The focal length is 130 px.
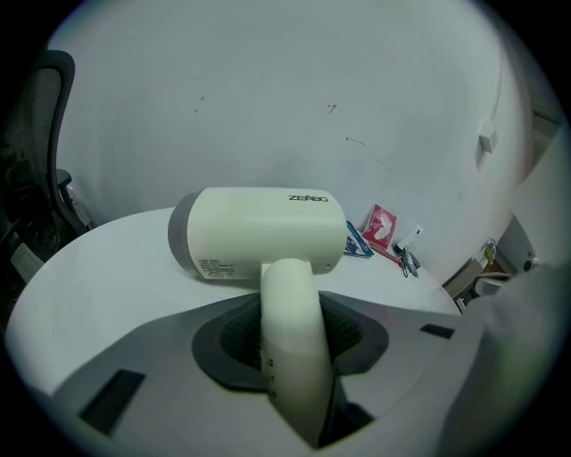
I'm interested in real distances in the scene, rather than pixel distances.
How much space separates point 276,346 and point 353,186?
317mm

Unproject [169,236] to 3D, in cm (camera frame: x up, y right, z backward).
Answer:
(-0.7, -8.6, -8.1)

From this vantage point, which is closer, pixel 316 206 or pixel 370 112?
pixel 316 206

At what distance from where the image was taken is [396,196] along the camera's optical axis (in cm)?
29.2

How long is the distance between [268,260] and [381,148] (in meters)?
0.32

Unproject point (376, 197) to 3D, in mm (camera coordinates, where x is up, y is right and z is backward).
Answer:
(73, 226, -296)

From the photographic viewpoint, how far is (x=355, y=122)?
207mm

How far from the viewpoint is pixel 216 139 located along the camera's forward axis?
224mm

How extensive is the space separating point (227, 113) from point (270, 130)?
9.0 cm

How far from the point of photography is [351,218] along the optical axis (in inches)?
12.94

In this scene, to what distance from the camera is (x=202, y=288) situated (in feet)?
0.33

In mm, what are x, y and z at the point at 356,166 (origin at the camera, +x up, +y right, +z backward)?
(131, 152, -257)

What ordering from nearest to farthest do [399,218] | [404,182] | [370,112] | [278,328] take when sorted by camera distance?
[278,328] < [370,112] < [404,182] < [399,218]

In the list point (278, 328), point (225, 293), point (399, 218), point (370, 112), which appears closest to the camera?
point (278, 328)

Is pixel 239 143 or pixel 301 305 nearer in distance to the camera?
pixel 301 305

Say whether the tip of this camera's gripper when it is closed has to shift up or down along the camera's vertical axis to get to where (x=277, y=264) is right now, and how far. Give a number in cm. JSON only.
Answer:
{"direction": "up", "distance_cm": 2.8}

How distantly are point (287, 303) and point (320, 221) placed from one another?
0.06 m

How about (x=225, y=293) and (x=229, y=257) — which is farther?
(x=225, y=293)

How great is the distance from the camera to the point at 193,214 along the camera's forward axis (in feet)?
0.26

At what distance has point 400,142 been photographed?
21.6 cm

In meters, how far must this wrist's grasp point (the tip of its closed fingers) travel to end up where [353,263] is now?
0.16

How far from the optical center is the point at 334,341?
0.07m

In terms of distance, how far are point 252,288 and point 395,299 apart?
25.8 centimetres

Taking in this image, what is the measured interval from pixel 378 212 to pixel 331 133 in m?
0.23

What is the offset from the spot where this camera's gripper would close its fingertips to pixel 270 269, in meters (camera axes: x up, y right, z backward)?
(0.025, -0.018, 0.022)

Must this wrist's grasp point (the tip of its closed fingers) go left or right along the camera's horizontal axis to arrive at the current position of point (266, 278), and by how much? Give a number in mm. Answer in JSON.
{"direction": "left", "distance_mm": 21}

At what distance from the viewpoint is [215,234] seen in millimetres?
79
